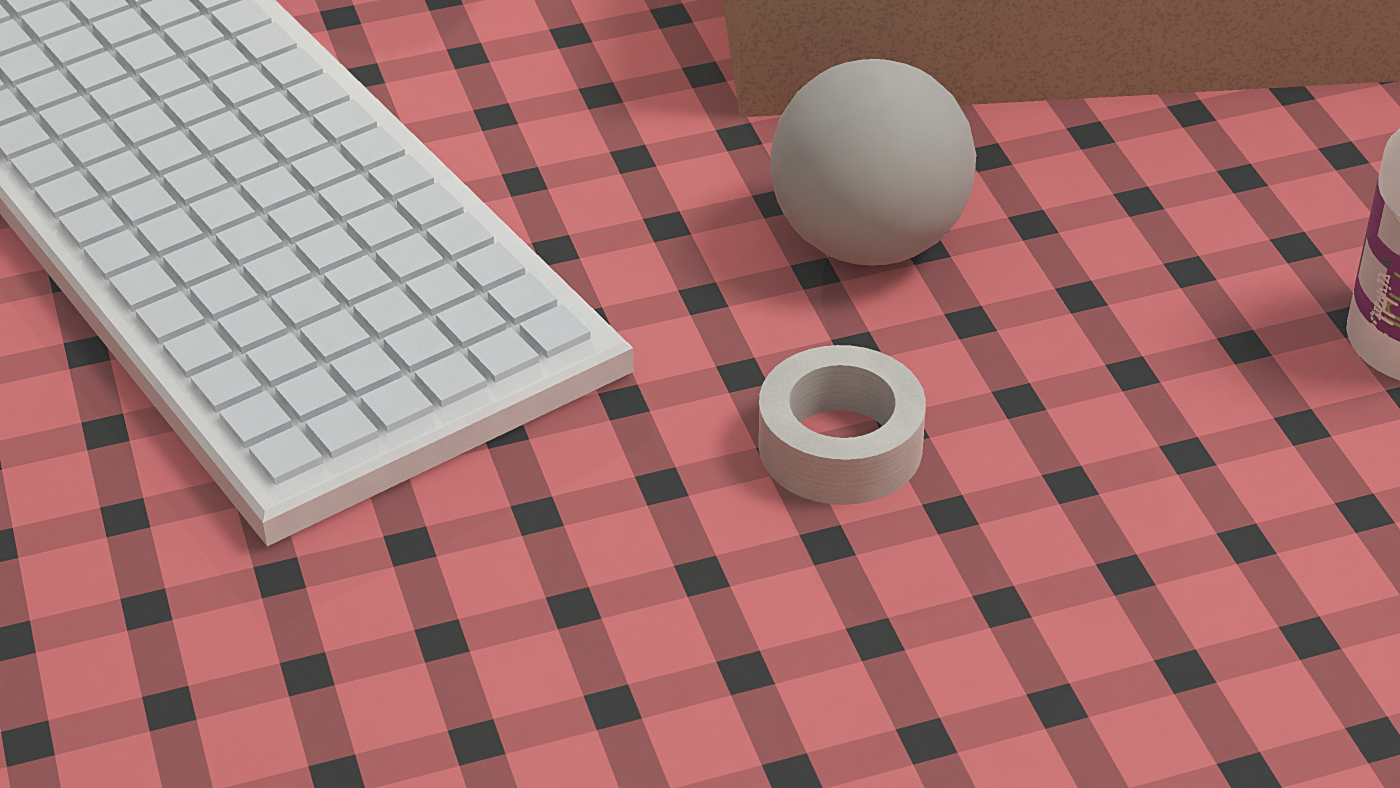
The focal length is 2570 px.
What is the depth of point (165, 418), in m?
0.793
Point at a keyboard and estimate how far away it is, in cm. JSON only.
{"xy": [276, 252], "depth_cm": 82.9}
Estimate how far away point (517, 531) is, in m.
0.761
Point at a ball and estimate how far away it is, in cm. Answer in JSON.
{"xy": [872, 162], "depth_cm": 80.1}
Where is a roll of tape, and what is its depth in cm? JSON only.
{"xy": [841, 458], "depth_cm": 75.5}
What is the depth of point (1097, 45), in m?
0.899
